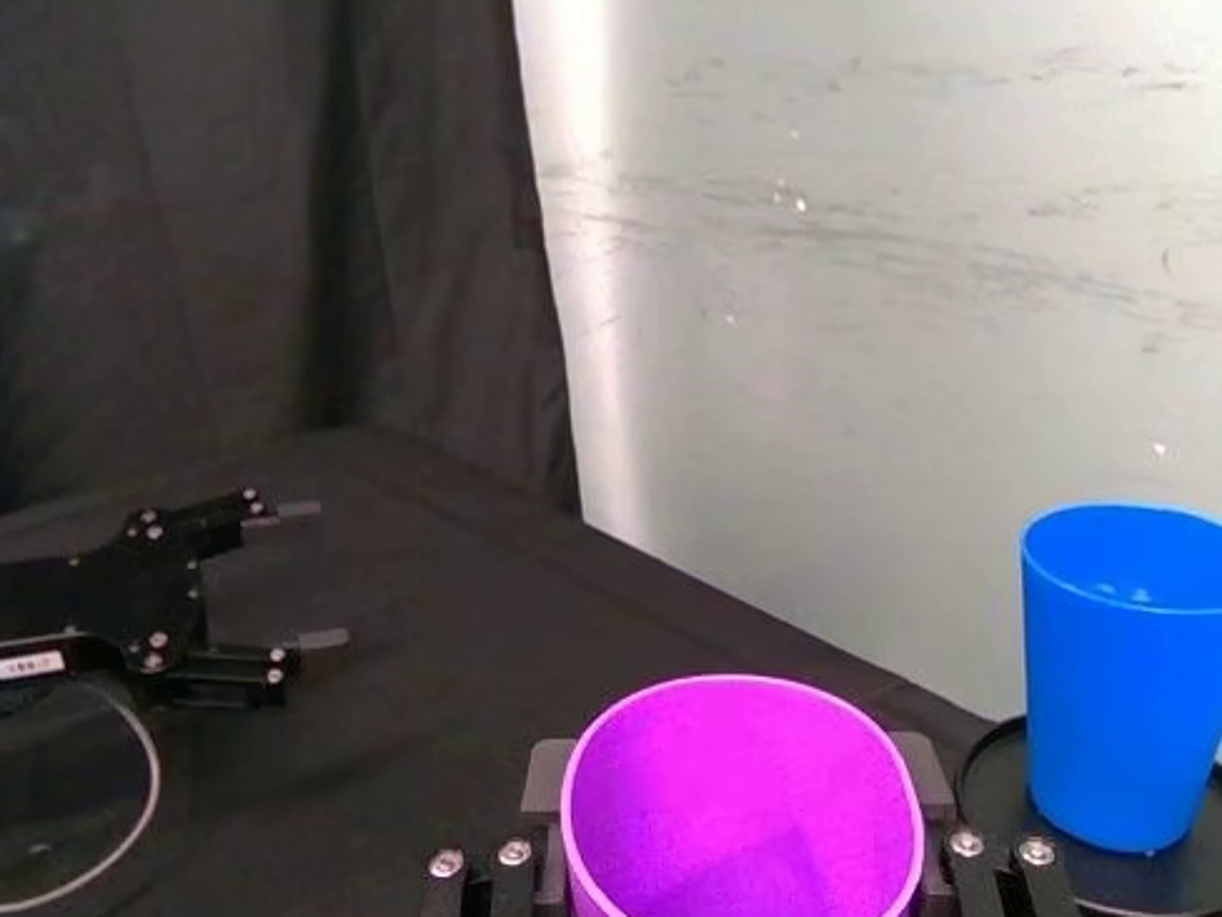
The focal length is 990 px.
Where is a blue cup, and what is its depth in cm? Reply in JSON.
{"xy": [1130, 662], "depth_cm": 24.1}
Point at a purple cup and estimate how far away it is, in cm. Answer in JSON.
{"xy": [742, 818], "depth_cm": 16.7}
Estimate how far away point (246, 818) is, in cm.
43.0
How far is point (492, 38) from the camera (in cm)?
90.0
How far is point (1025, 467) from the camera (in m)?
0.754
